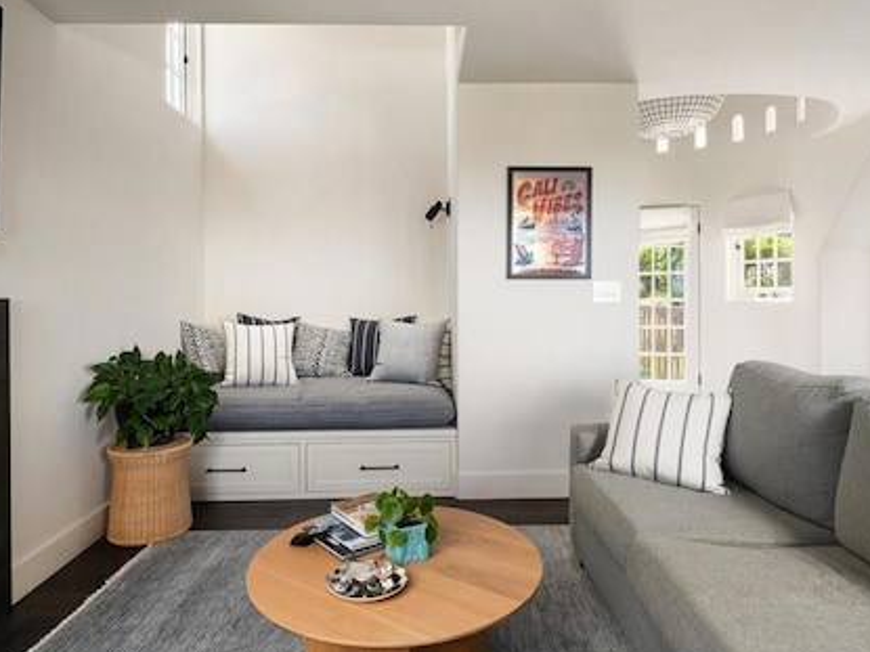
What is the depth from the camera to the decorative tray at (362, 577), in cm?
149.9
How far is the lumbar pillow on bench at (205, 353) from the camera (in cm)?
368.4
